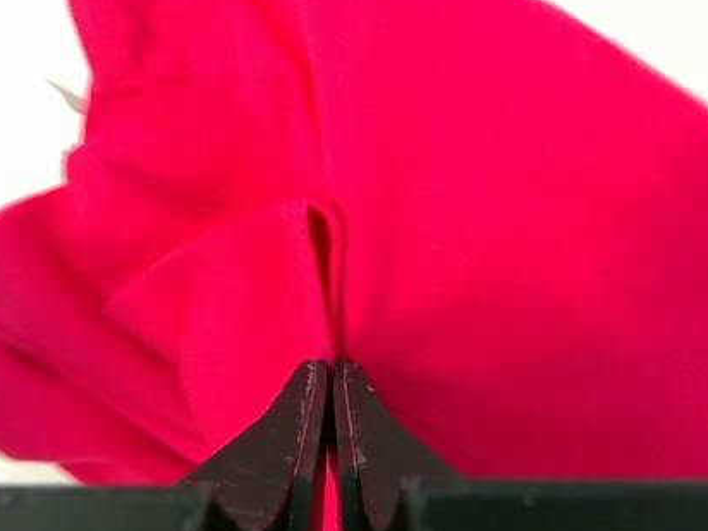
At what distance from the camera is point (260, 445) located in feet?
0.301

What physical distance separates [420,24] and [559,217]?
54 mm

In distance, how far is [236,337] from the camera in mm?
175

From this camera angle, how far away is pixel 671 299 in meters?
0.154

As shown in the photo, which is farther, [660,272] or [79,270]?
[79,270]

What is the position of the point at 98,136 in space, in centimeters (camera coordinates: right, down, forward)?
(-7.1, -3.6, 18.7)

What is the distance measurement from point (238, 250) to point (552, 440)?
0.298ft

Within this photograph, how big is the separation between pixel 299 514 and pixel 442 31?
0.405ft

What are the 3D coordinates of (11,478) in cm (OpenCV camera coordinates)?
(-14.8, 9.2, 28.3)

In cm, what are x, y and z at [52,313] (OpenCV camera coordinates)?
(-9.3, 1.5, 20.5)

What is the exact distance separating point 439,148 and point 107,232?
100mm

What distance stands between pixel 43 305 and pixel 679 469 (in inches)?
7.15

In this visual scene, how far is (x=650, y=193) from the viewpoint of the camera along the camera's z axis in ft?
0.501

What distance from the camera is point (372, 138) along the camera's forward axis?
0.157m

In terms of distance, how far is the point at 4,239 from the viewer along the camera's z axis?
0.689ft

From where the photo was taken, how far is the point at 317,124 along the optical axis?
16.6 centimetres

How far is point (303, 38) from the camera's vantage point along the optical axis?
6.32 inches

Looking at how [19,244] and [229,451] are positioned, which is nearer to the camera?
[229,451]

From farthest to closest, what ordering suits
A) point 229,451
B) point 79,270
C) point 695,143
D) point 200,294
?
1. point 79,270
2. point 200,294
3. point 695,143
4. point 229,451

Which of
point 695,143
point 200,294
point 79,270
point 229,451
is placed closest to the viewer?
point 229,451

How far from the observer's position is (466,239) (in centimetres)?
15.7

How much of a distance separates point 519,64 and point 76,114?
6.06 inches

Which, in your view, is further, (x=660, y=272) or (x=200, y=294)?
(x=200, y=294)
